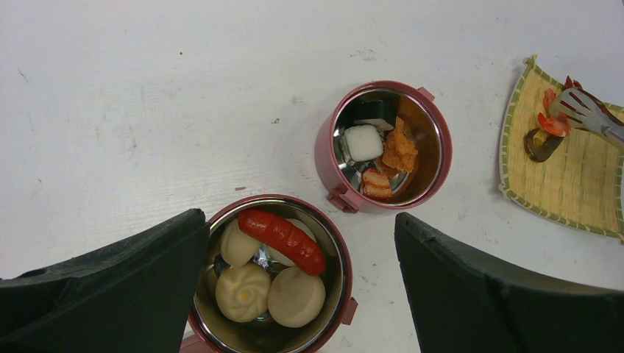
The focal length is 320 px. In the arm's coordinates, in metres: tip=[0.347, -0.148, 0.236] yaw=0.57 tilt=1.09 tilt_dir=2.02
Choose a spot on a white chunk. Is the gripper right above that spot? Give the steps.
White chunk: pixel (363, 137)
Where the gripper would land: (269, 228)
Gap right in the image ≈ 0.110 m
Gap up in the image ≈ 0.107 m
Image right, in the arm's axes = (cos(yaw), sin(yaw)) = (cos(0.57), sin(0.57)) = (0.842, 0.540)
Image up, in the arm's axes = (-sin(yaw), cos(yaw)) = (-0.540, 0.842)
Move = gap right × image right + gap up × image up = 0.110 × (0.842, 0.540) + 0.107 × (-0.540, 0.842) = (0.035, 0.149) m
New position = tip + move = (0.347, -0.148) + (0.035, 0.149) = (0.382, 0.001) m
Length of the move = √(0.035² + 0.149²) = 0.153 m
Lined up (within 0.02 m)? 0.153 ≥ 0.02, so no
